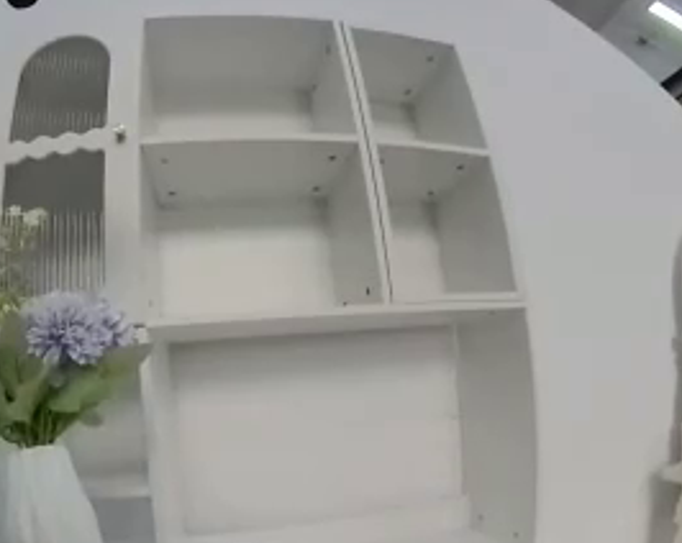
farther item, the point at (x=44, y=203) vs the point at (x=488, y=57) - the point at (x=488, y=57)
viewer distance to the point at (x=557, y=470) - 0.972 m
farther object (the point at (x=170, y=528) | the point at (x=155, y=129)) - the point at (x=155, y=129)
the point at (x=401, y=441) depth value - 0.869 m
